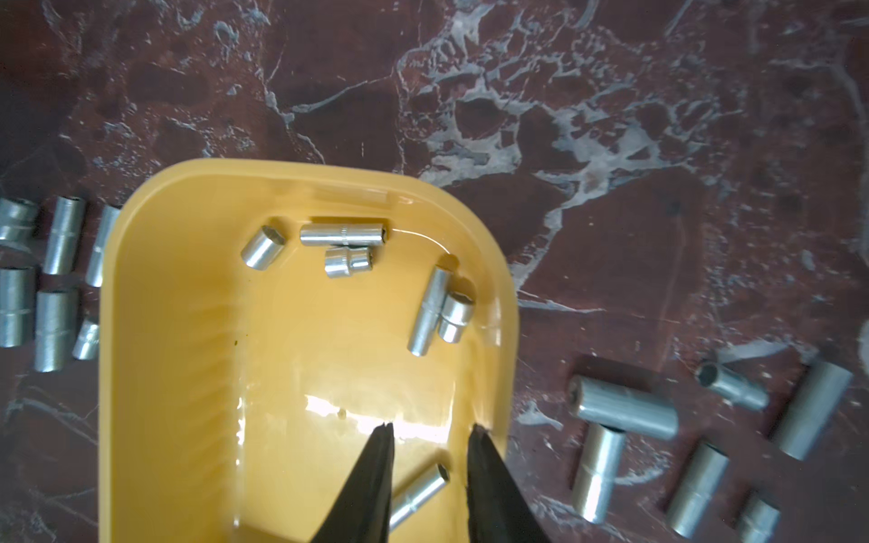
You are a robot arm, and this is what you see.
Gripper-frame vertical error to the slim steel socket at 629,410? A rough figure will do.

4 cm down

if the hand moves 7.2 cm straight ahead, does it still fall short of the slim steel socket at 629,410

nope

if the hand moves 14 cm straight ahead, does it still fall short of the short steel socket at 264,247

nope

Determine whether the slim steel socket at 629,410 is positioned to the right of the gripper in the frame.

yep

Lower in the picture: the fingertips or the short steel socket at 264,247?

the fingertips

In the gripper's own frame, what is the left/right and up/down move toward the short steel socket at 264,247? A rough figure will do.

9 cm to the left and 2 cm up

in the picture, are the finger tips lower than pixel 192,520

nope

